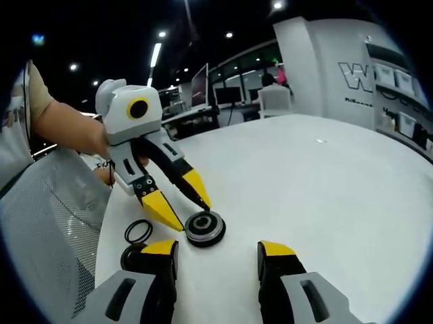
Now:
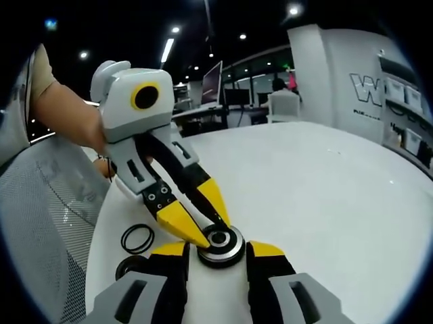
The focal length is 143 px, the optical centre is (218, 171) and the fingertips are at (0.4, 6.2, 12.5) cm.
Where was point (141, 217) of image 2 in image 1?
[140, 214]
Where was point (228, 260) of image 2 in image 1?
[210, 239]
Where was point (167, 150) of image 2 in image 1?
[159, 150]
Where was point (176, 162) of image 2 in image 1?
[166, 159]
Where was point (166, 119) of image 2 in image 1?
[155, 126]
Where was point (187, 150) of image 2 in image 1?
[175, 148]
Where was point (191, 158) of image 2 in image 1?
[177, 154]
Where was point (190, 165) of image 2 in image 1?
[177, 160]
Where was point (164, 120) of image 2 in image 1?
[154, 126]
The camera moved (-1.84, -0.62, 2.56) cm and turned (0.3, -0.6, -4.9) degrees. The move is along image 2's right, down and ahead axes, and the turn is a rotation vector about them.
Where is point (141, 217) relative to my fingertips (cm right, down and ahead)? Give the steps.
In image 1: (140, 214)
Lens distortion: too large to triangulate
Depth by eye ≈ 16.9 cm
Right of the camera ≈ -10.6 cm
Down from the camera ≈ 6.4 cm
Offset = (right, down, depth) - fingertips = (-10.6, 6.4, 16.9) - (0.4, 6.2, 12.5) = (-11.0, 0.2, 4.4) cm
Would closing now pinch that exact spot? no
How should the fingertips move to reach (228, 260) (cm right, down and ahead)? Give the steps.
In image 1: (210, 239)
Lens distortion: too large to triangulate
Depth by eye ≈ 9.9 cm
Right of the camera ≈ 0.8 cm
Down from the camera ≈ 7.2 cm
Offset = (right, down, depth) - fingertips = (0.8, 7.2, 9.9) - (0.4, 6.2, 12.5) = (0.4, 1.0, -2.6) cm
Would closing now pinch that exact spot? maybe
